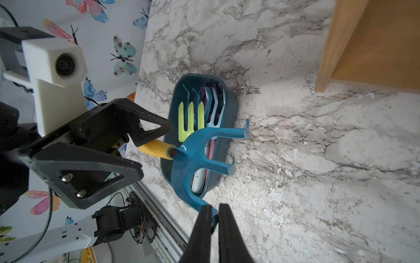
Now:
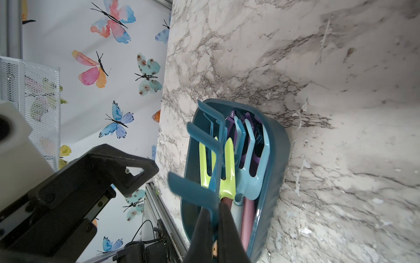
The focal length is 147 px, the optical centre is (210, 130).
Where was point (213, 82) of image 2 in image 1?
[189, 66]
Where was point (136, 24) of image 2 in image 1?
[114, 6]
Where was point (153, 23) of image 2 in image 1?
[131, 9]
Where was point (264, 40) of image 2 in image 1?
[226, 38]
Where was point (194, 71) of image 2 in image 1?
[173, 57]
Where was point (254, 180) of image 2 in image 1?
[217, 126]
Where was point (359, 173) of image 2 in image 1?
[270, 116]
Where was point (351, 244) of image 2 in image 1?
[265, 155]
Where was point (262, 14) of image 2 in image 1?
[226, 21]
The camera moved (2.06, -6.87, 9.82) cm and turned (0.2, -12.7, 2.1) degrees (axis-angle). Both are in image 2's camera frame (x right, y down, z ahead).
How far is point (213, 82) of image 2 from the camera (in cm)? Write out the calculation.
Match in image 1: (189, 66)
Lens distortion: small, but non-square pixels can throw off triangulation
Estimated depth ≈ 32.8 cm
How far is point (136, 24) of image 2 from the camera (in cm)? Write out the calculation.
Match in image 1: (114, 6)
Lens distortion: small, but non-square pixels can throw off triangulation
Estimated depth ≈ 54.3 cm
